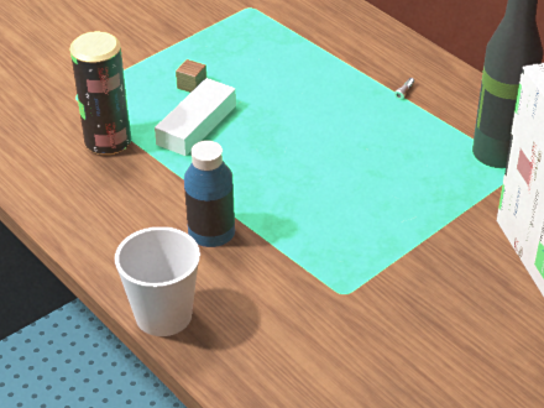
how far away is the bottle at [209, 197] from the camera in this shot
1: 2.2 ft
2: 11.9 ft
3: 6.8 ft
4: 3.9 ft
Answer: 4: 3.9 ft
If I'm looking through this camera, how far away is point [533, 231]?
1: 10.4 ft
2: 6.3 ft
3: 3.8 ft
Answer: 3: 3.8 ft
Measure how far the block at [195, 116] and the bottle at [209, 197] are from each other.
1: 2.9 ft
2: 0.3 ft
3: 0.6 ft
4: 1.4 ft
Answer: 3: 0.6 ft
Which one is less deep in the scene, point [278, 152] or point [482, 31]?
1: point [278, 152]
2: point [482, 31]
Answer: 1: point [278, 152]
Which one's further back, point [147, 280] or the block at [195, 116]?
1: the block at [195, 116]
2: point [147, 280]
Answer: 1: the block at [195, 116]
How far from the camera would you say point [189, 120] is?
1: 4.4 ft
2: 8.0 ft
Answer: 1: 4.4 ft
